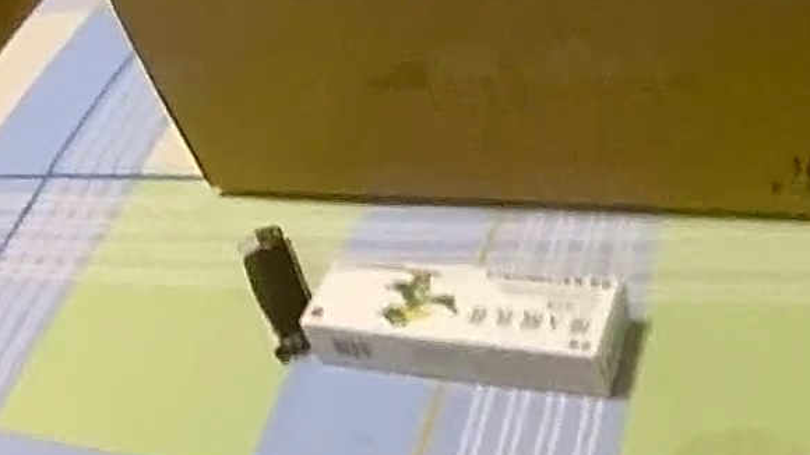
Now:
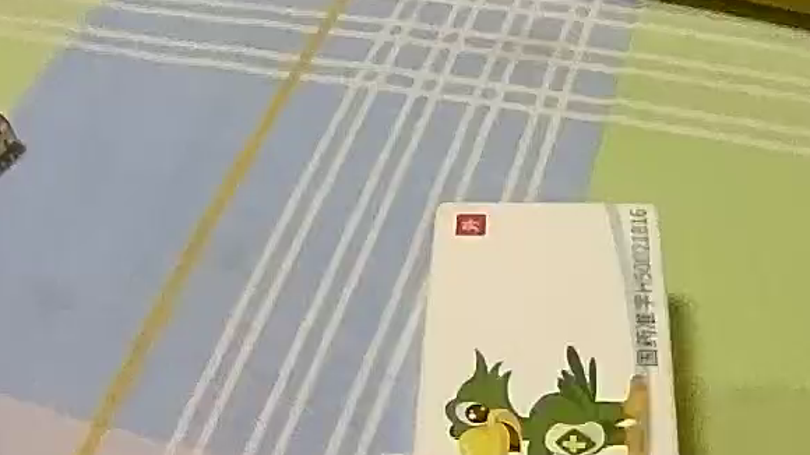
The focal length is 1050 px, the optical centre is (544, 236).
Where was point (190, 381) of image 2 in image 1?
out of view
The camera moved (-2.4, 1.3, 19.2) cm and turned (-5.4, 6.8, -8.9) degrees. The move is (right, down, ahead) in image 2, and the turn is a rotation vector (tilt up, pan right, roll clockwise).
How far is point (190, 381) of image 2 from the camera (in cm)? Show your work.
Match in image 1: out of view, so can't triangulate
Depth ≈ 18.9 cm
